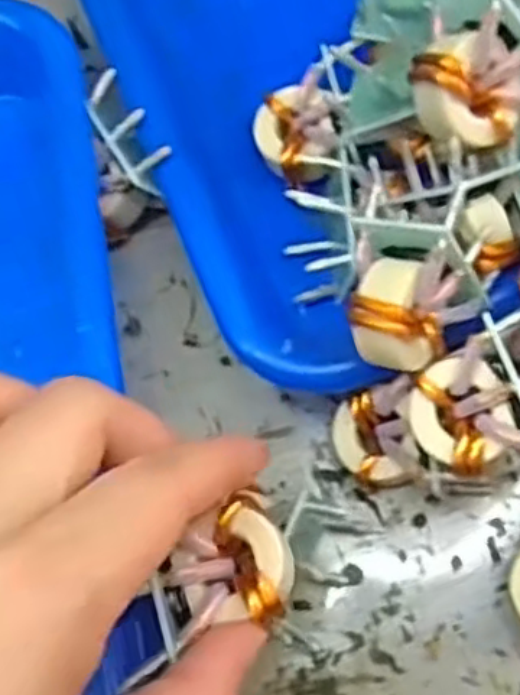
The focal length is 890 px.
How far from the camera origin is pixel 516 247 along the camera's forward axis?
0.24m

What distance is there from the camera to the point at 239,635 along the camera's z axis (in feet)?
0.64

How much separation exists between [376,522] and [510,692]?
59 millimetres

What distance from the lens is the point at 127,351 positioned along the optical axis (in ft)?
0.92

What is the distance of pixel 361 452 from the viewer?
9.72 inches

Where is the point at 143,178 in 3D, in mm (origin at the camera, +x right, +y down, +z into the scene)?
(-34, -49, 265)

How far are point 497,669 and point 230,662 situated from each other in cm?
9.0

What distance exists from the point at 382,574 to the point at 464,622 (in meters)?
0.03

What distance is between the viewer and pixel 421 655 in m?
0.24

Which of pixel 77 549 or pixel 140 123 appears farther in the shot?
pixel 140 123

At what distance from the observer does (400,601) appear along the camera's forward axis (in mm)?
247

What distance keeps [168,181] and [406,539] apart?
12.4cm

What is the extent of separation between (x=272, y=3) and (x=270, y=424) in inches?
5.98

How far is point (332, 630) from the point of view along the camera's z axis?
0.25 meters

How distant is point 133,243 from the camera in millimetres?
291

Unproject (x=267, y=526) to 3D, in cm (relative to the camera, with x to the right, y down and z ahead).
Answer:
(0.2, 4.2, 20.6)

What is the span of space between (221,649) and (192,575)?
0.02 metres

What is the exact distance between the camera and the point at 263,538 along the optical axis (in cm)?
20.5

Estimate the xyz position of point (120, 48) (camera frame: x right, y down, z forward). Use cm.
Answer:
(-4.2, -9.1, 27.9)
